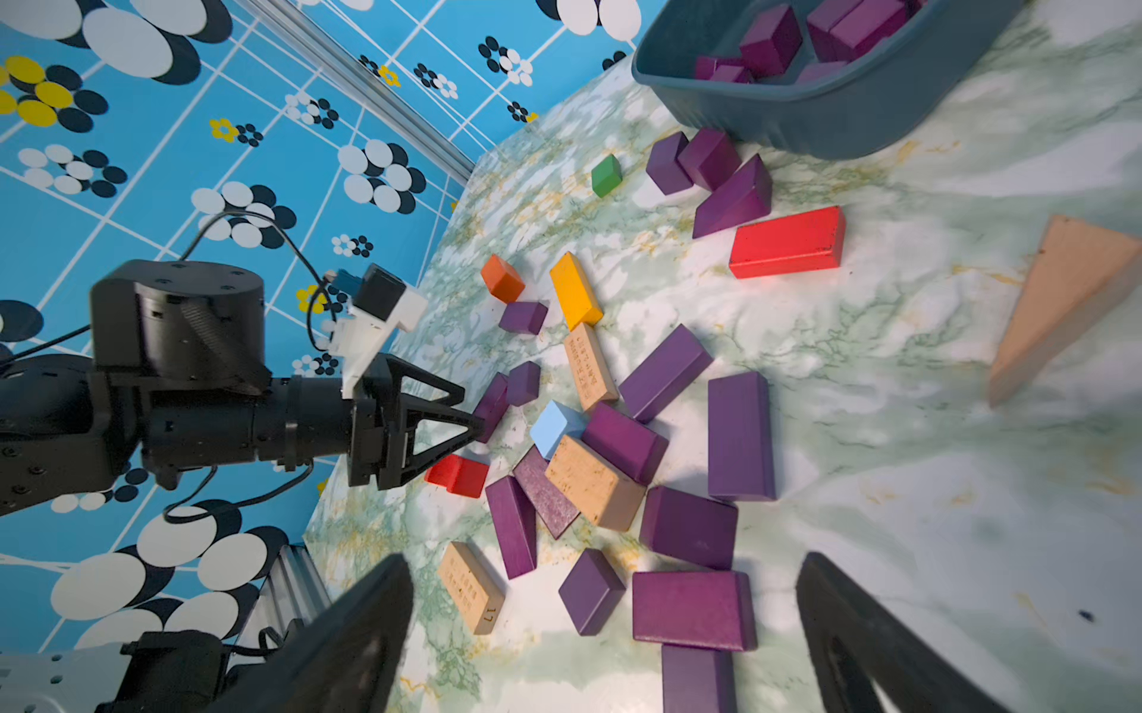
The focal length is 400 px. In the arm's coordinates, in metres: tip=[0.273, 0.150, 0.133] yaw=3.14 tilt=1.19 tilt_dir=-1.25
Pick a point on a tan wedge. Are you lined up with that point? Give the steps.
Tan wedge: pixel (1062, 290)
Going straight down, the gripper lands at: (773, 610)
Offset right in the picture ≈ 0.128 m
Offset up in the picture ≈ 0.079 m
Picture right, in the arm's axes = (cos(yaw), sin(yaw)) = (cos(3.14), sin(3.14)) = (-1.000, 0.002)
Picture up, in the arm's axes = (-sin(yaw), cos(yaw)) = (-0.002, -1.000)
Move = offset right × picture right + offset up × picture up = 0.128 × (-1.000, 0.002) + 0.079 × (-0.002, -1.000) = (-0.128, -0.079) m
New position = tip + move = (0.273, 0.150) + (-0.128, -0.079) = (0.145, 0.071) m
Length of the move = √((-0.128)² + (-0.079)²) = 0.150 m
Lined up (within 0.02 m)? 0.150 ≥ 0.02, so no
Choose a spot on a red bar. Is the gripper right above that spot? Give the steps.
Red bar: pixel (786, 245)
Going straight down, the gripper lands at: (773, 610)
Offset right in the picture ≈ 0.055 m
Offset up in the picture ≈ 0.164 m
Picture right, in the arm's axes = (cos(yaw), sin(yaw)) = (cos(3.14), sin(3.14)) = (-1.000, 0.002)
Picture up, in the arm's axes = (-sin(yaw), cos(yaw)) = (-0.002, -1.000)
Move = offset right × picture right + offset up × picture up = 0.055 × (-1.000, 0.002) + 0.164 × (-0.002, -1.000) = (-0.055, -0.164) m
New position = tip + move = (0.273, 0.150) + (-0.055, -0.164) = (0.218, -0.014) m
Length of the move = √((-0.055)² + (-0.164)²) = 0.173 m
Lined up (within 0.02 m)? 0.173 ≥ 0.02, so no
